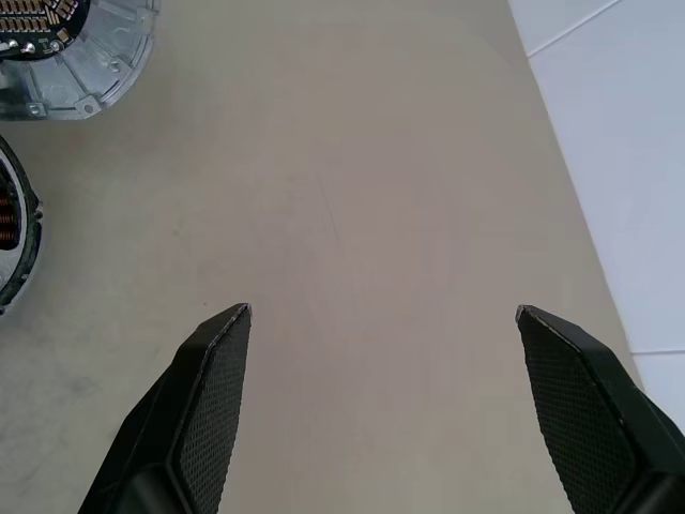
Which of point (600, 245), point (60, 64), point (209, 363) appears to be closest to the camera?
point (209, 363)

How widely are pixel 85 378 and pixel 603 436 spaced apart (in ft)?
0.578

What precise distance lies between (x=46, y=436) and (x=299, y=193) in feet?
0.557

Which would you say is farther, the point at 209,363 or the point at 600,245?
the point at 600,245

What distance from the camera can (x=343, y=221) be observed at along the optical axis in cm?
27.4

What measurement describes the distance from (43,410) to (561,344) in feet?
0.580

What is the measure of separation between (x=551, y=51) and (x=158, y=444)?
636mm

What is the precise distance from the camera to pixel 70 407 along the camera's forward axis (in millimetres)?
163

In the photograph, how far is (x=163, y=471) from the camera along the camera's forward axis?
0.061 metres

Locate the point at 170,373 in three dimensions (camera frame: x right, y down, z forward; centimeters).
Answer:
(-3.0, 2.1, 7.5)

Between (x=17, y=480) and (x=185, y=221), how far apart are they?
0.393 feet

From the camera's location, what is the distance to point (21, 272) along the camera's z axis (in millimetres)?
146

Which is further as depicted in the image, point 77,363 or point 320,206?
point 320,206

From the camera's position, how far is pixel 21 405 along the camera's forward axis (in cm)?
15.4

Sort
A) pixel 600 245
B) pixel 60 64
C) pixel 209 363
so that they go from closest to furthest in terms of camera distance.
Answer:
pixel 209 363 < pixel 60 64 < pixel 600 245

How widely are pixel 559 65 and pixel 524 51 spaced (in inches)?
2.77

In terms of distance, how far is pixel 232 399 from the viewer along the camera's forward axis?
88 mm

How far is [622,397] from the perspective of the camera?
0.228ft

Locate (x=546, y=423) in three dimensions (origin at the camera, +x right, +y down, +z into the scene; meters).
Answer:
(0.044, 0.035, 0.088)

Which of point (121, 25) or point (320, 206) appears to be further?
point (320, 206)

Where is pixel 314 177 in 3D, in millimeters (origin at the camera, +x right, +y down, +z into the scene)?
(-14, -49, 268)

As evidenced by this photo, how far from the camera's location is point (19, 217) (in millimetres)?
140

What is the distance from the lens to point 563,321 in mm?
92
